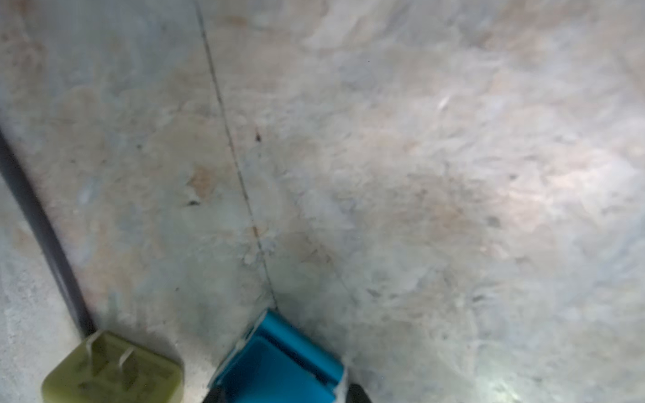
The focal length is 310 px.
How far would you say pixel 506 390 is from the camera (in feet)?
0.287

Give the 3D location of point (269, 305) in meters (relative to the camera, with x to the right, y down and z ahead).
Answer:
(-0.017, 0.030, 0.092)

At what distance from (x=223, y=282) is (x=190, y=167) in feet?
0.116

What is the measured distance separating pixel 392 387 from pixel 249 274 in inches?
2.15

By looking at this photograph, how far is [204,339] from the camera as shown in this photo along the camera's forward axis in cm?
10.3

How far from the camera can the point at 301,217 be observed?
80 millimetres

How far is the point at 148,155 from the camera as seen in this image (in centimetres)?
8.2

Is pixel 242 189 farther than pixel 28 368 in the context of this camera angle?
No

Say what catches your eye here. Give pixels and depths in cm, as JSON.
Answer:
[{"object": "yellow charger plug", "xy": [112, 402], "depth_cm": 8.9}]

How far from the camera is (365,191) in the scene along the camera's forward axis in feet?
0.246

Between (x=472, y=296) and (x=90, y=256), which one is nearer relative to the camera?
(x=472, y=296)

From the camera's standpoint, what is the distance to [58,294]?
0.110 meters

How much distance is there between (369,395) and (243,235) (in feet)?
0.206

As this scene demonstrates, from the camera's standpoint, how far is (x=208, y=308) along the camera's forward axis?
0.098 metres

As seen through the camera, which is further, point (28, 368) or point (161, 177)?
point (28, 368)

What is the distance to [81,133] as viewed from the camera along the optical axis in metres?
0.083

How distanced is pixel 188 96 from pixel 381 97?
0.151 ft

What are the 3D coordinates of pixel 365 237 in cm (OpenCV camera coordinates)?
(1.0, 0.9, 7.9)
